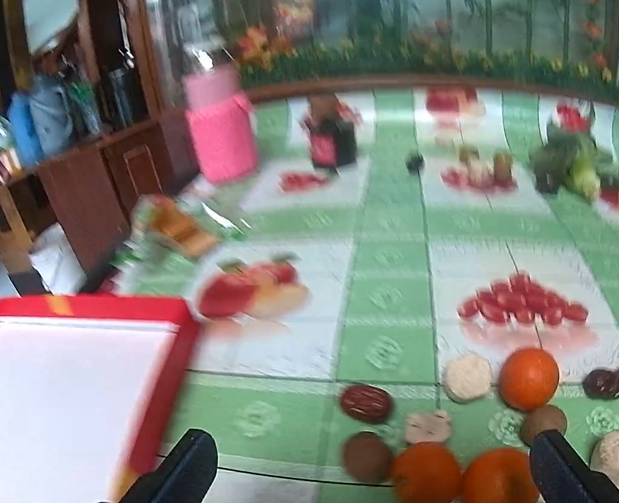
camera-to-spot at (87,481) distance (centimetres): 15.4
snack packet pixel: (178,228)
dark jar in view: yes
pixel of the pink container: (220,125)
depth of the spot at (490,82) (centimetres): 109.0
